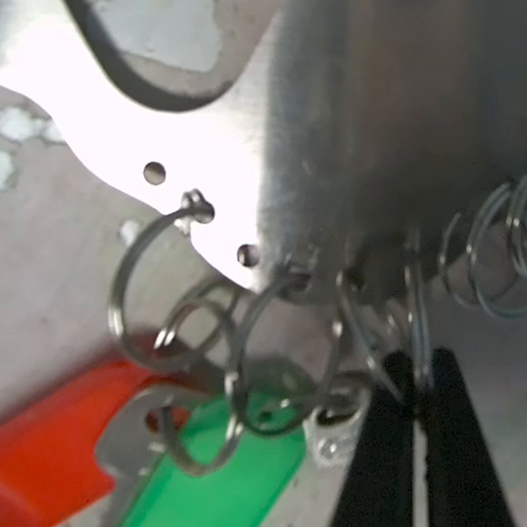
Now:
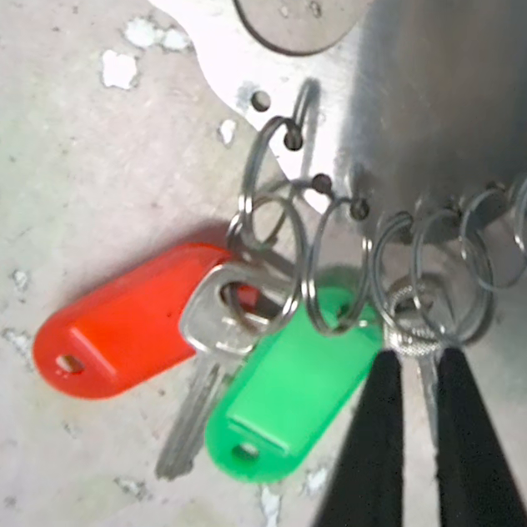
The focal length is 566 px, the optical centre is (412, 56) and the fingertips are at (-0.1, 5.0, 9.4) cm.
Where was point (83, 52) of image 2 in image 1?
out of view
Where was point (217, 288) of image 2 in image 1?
[142, 414]
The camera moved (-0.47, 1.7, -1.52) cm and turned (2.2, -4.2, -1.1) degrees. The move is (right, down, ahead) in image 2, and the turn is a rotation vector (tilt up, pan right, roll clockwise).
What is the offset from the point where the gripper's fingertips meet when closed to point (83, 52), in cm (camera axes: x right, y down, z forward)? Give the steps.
Match in image 1: out of view, so can't triangulate
Depth ≈ 11.3 cm
Right of the camera = (x − centre x) × depth / focal length = (83 − 412) × 11.3 / 566 = -6.6 cm
Down from the camera = (y − centre y) × depth / focal length = (52 − 56) × 11.3 / 566 = -0.1 cm
Offset = (right, down, depth) − fingertips = (-6.6, -0.1, 11.3) − (-0.1, 5.0, 9.4) = (-6.5, -5.1, 1.9) cm
Between the fingers? no
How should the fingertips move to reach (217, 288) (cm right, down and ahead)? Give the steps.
Match in image 1: (142, 414)
Lens distortion: small
Without the rotation = (142, 414) rotated by (-2.2, 4.2, 1.1) degrees = (178, 428)
Shift in y = 428 − 288 = 140 px
Pixels from centre = 428 − 56 = 372 px
Depth = (focal length × move down − pixels from centre × move ahead) / shift = (566 × 1.7 − 372 × (-1.52)) / 140 = (962.2 − (-565.44)) / 140 = 1527.64 / 140 = 10.9 cm
Right of the camera ≈ -3.8 cm
Down from the camera ≈ 4.2 cm
Offset = (right, down, depth) − fingertips = (-3.8, 4.2, 10.9) − (-0.1, 5.0, 9.4) = (-3.7, -0.8, 1.5) cm
Between the fingers? no
